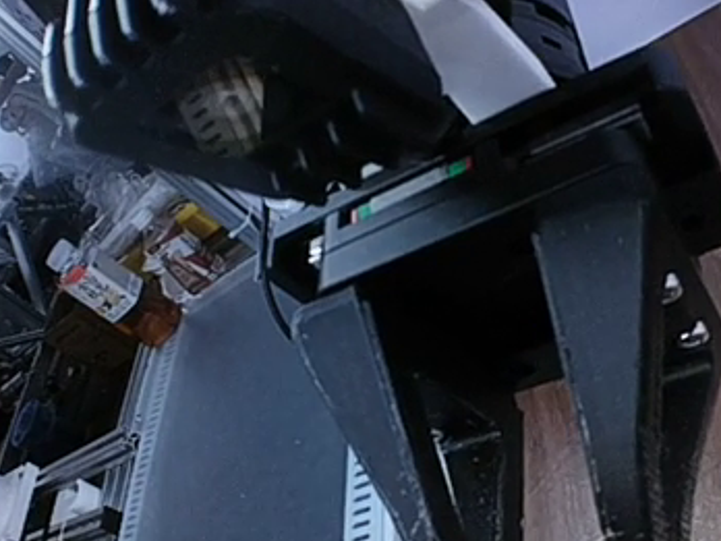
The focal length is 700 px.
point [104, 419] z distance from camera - 121.7 inches
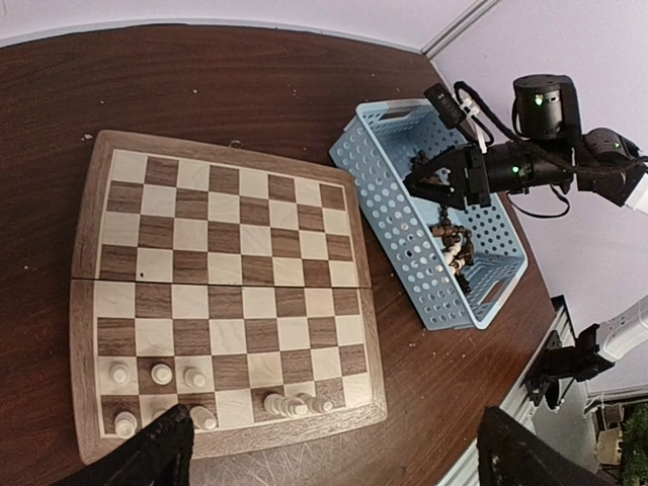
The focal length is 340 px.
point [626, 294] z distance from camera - 23.1 inches
